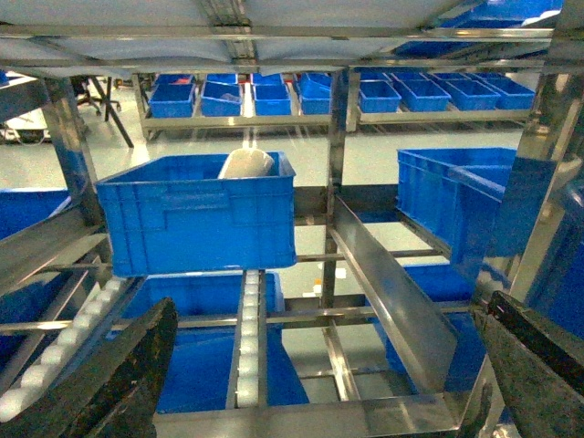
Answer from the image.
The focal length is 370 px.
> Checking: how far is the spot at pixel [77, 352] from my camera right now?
46.0 centimeters
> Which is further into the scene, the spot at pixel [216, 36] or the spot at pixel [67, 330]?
The spot at pixel [67, 330]
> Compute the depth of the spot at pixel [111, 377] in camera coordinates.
7.0 centimeters
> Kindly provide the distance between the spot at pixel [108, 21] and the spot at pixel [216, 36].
10.5 centimeters
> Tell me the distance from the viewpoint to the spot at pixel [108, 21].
35.7 centimeters
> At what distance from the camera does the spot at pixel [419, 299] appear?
46.0 centimeters
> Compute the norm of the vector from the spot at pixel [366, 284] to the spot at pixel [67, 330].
46.3 centimeters
